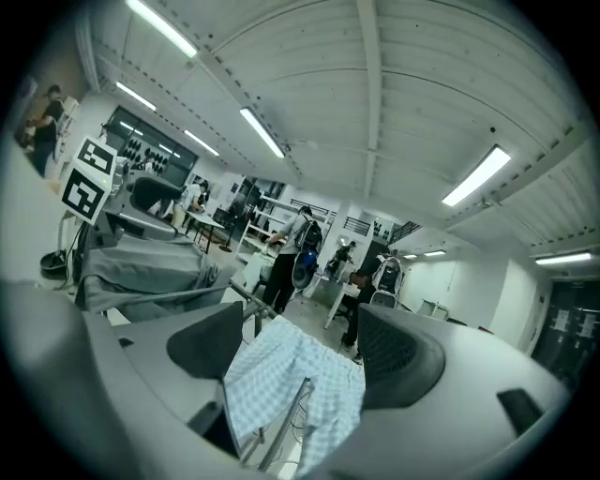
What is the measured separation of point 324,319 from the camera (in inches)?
96.88

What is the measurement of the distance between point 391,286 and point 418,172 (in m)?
1.80

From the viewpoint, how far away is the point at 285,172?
4129 mm

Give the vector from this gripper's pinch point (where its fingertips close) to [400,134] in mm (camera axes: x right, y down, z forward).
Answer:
(1284, -1339, 1221)

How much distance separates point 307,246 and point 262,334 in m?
1.40

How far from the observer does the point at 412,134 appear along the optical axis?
4.010 feet

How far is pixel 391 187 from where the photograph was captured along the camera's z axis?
2.48 m

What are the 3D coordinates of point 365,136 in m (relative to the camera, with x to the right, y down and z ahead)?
(0.946, -1.442, 1.686)

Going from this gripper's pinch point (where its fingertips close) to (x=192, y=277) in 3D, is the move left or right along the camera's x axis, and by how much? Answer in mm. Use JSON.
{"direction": "left", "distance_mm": 366}

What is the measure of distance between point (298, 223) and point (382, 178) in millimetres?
1969

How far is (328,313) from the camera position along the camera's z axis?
9.147ft

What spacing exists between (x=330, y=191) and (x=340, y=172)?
751mm

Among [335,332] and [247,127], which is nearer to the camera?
[335,332]

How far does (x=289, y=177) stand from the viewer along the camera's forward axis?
13.668 feet

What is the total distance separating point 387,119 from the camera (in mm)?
1233

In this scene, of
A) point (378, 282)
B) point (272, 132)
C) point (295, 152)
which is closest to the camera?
point (378, 282)

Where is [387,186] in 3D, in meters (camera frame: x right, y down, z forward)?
(1.789, -1.023, 2.519)

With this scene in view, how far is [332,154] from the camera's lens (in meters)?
2.44

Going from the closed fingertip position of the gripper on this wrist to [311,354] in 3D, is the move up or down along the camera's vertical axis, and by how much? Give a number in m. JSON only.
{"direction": "down", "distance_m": 0.287}

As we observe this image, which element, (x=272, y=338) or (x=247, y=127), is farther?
(x=247, y=127)

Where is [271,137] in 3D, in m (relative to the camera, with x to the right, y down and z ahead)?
(-0.468, -1.659, 2.068)

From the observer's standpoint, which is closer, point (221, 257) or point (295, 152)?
point (295, 152)

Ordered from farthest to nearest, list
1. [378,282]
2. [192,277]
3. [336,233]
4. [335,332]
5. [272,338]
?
1. [336,233]
2. [335,332]
3. [378,282]
4. [192,277]
5. [272,338]

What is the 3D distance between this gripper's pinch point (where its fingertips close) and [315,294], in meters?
3.59

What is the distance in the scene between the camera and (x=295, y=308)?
245.8 centimetres

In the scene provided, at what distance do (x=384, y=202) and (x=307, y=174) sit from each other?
7.024ft

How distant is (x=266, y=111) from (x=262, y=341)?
2.88 metres
